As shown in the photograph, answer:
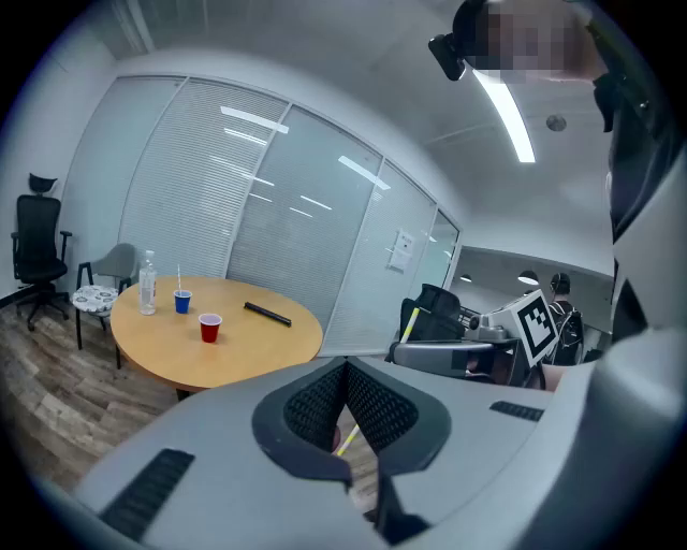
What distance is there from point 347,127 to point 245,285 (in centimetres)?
176.3

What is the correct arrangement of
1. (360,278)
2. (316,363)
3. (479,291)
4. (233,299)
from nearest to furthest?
(316,363) → (233,299) → (360,278) → (479,291)

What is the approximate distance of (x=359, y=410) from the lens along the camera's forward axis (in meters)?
0.082

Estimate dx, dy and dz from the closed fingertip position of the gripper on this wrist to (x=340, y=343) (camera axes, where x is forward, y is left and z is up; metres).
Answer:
(1.779, 0.041, -0.786)

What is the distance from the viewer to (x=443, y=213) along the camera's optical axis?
2204mm

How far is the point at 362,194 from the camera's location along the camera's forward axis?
157.8 centimetres

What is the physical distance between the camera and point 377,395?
0.230 ft

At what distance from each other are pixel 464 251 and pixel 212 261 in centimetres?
426.8

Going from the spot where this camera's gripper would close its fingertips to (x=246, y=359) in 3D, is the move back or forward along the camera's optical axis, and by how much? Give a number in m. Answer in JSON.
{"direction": "forward", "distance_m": 0.322}

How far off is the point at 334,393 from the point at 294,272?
4.749 ft

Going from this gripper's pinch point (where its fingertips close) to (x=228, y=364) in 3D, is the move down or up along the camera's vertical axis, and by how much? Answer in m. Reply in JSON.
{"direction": "down", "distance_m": 0.209}

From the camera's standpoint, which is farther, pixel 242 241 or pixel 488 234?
pixel 488 234

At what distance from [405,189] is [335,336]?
1979 millimetres

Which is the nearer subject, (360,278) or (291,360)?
(291,360)

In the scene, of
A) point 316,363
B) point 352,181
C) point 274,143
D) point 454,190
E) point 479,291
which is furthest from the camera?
point 479,291

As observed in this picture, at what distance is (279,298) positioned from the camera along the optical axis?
3.624 ft

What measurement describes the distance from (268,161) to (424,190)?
1883 mm

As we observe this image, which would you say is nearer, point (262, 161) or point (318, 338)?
point (318, 338)

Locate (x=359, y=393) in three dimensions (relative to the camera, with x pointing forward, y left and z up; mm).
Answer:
(87, -10, -74)

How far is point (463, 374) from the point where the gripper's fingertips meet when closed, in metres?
0.120

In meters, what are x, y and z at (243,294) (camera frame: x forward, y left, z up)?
(0.916, 0.628, -0.127)

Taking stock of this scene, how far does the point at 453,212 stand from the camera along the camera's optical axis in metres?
2.340

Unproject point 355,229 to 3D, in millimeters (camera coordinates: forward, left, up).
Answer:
(1634, -127, 469)

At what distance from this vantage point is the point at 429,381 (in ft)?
0.213

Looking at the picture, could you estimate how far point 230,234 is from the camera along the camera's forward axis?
1.152 meters

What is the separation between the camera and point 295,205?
1.329m

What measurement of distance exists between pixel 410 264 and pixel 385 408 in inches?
88.16
